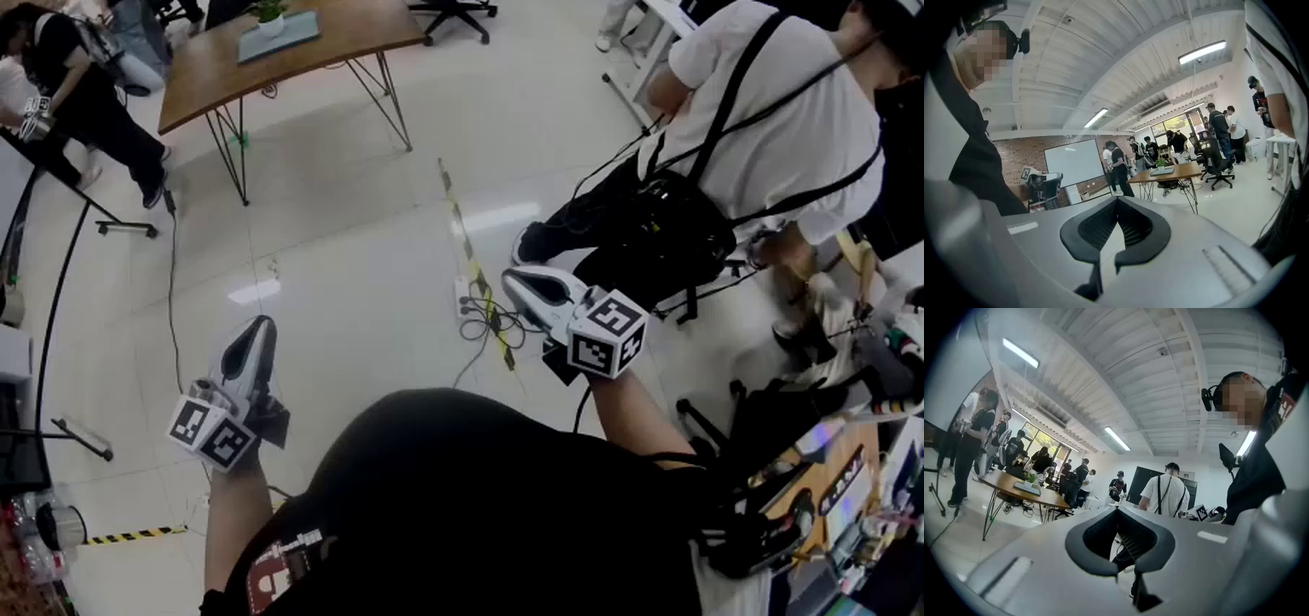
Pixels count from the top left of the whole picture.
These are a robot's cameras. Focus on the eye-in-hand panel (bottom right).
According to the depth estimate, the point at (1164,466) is 9.4 feet from the camera.
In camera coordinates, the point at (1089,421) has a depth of 9.6 feet.
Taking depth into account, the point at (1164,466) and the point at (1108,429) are 7.1 feet apart.
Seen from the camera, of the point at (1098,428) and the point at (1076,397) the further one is the point at (1098,428).
